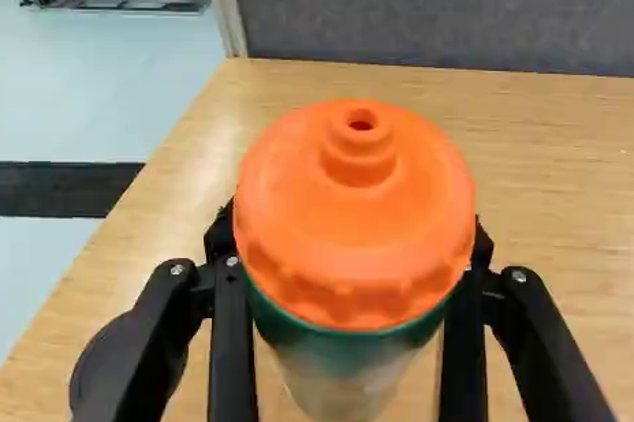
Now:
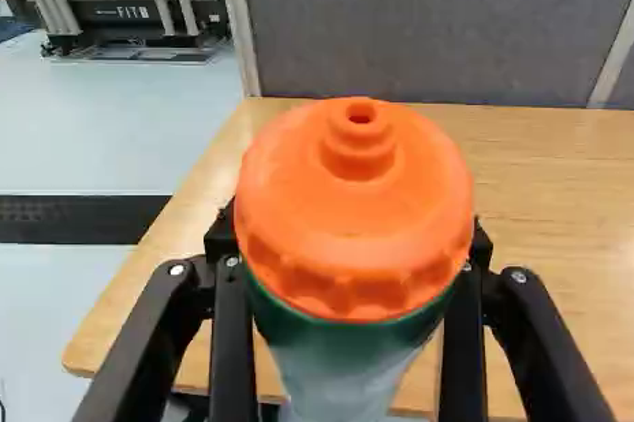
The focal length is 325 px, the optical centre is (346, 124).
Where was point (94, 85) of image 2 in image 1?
[76, 38]
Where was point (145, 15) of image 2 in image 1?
out of view
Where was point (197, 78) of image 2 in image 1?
[188, 31]
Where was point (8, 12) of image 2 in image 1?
out of view
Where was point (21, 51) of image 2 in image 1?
out of view
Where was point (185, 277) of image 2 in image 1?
on the gripper
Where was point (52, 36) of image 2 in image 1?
out of view
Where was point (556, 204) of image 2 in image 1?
out of view
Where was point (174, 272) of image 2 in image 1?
on the gripper
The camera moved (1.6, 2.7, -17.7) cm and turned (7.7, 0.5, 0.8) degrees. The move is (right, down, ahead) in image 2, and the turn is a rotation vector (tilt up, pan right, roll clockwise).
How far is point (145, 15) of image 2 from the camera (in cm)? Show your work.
Match in image 1: out of view, so can't triangulate
Depth by eye ~ 248.9 cm
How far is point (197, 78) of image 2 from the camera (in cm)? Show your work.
Match in image 1: (188, 31)
Lens distortion: small
Corrected for the turn = (188, 31) rotated by (-7.7, -0.5, -0.8) degrees = (188, 79)
Disparity in x = 188 - 197 = -9 px, too small to triangulate
Depth by eye ~ 244.7 cm
